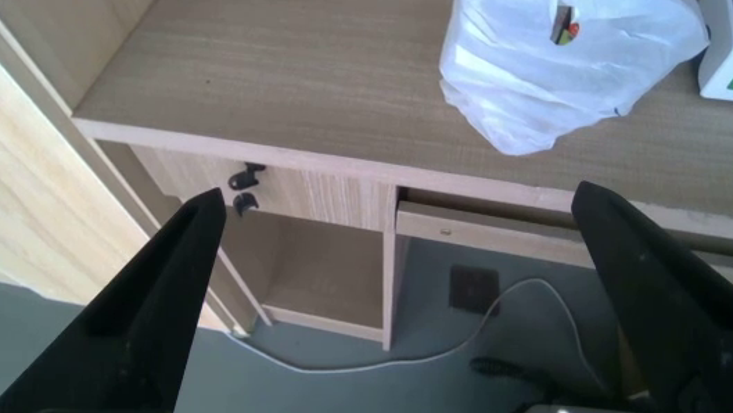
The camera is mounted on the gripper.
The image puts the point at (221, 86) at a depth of 405 millimeters.
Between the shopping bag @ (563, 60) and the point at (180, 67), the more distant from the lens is the point at (180, 67).
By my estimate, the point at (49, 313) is 1003 millimeters from the camera.
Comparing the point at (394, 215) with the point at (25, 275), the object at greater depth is the point at (25, 275).
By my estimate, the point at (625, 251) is 103 millimeters from the camera.
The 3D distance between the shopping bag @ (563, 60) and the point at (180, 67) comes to 331 millimeters.
